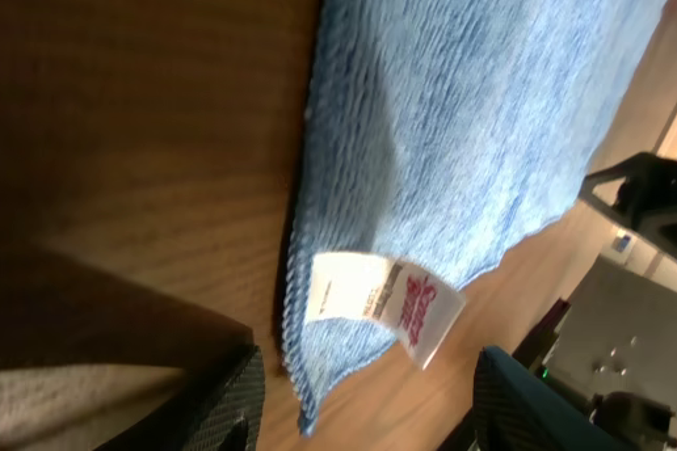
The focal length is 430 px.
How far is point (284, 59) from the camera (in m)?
0.07
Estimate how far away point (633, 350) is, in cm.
286.7
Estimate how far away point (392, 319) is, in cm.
10.2
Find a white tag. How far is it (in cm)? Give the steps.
Position in the image: (379, 289)
Opposite edges: (312, 274), (448, 328)
Span in the image = √((448 − 312)² + (328 − 274)²) = 146 px
Physical span ≈ 3.2 cm
Depth = focal length × physical span / span in the image = 430 × 3.2 / 146 = 9.4 cm
